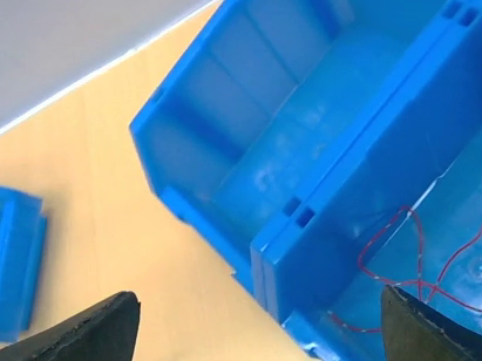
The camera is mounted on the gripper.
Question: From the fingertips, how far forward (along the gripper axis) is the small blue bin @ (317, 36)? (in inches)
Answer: Around 11.7 inches forward.

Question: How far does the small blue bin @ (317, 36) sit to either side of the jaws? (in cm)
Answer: 4.2 centimetres to the right.

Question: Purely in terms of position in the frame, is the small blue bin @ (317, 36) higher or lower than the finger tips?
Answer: In the frame, the small blue bin @ (317, 36) appears higher than the finger tips.

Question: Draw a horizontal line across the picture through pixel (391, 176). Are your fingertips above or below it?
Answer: In the picture, the fingertips are below pixel (391, 176).

